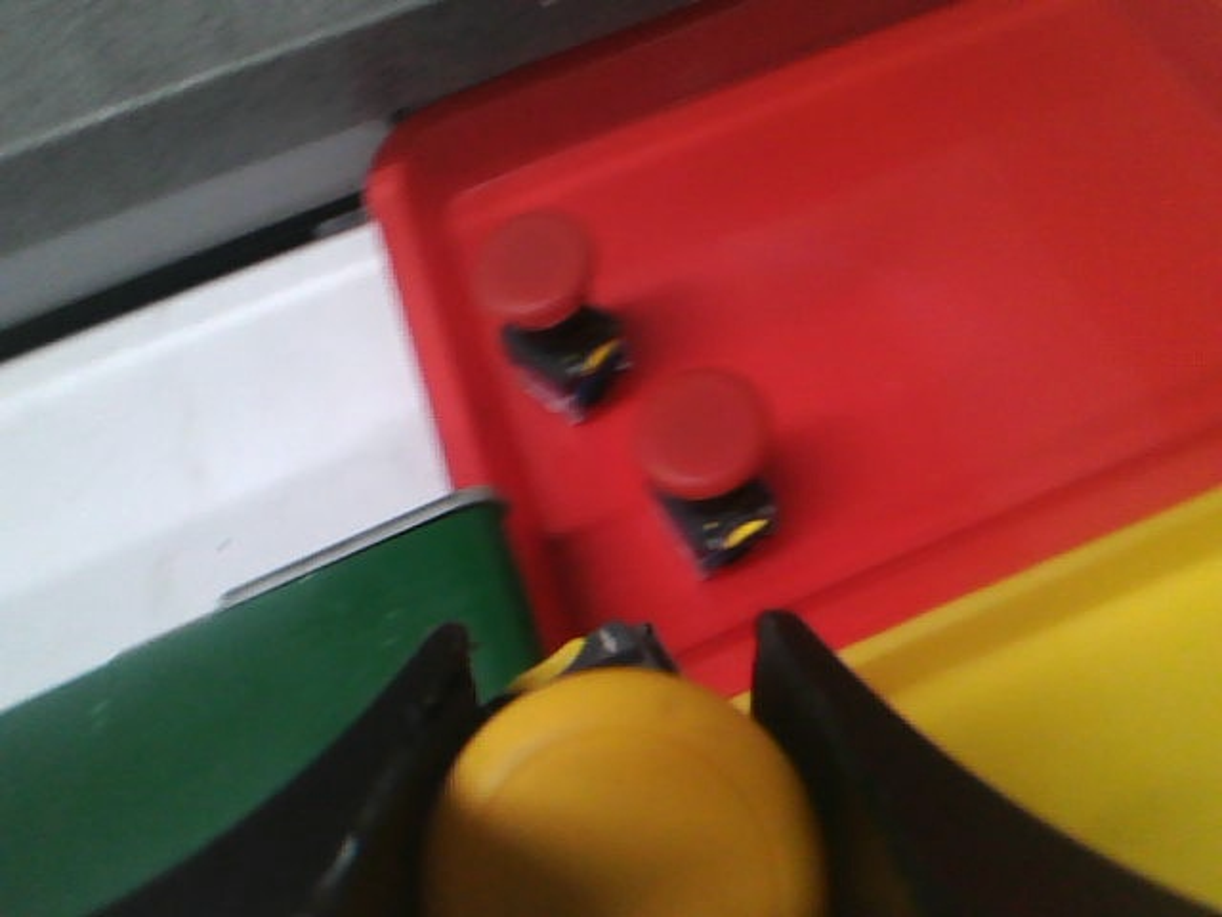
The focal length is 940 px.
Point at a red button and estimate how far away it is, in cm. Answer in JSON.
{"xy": [701, 440], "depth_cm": 25.4}
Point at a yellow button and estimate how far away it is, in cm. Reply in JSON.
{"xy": [617, 793], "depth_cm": 8.0}
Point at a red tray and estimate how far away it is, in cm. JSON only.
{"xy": [940, 228], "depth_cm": 36.0}
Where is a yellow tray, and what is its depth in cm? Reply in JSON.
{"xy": [1066, 679], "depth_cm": 28.7}
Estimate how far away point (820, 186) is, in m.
0.38
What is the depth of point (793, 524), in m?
0.32
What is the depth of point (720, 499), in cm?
27.9
